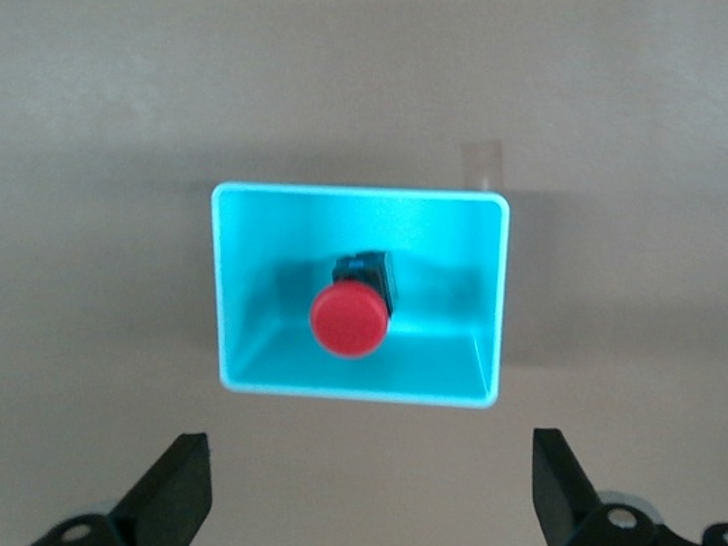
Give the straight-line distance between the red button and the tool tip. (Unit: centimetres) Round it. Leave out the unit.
11
